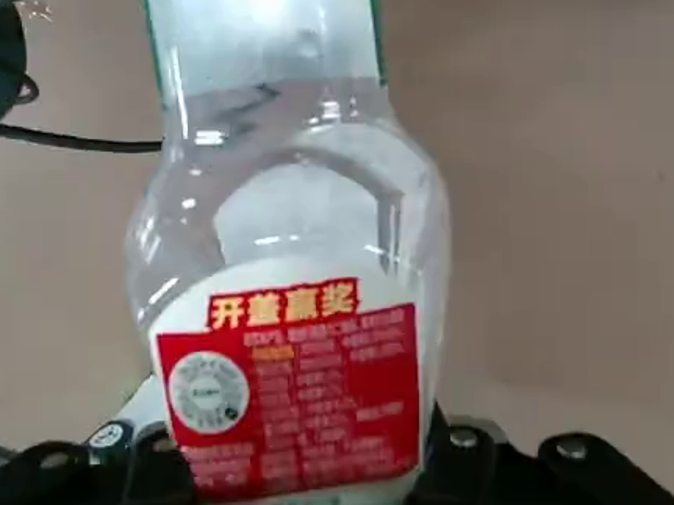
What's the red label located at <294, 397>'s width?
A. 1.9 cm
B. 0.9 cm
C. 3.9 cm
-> C.
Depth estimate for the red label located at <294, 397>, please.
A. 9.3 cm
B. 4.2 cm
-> A.
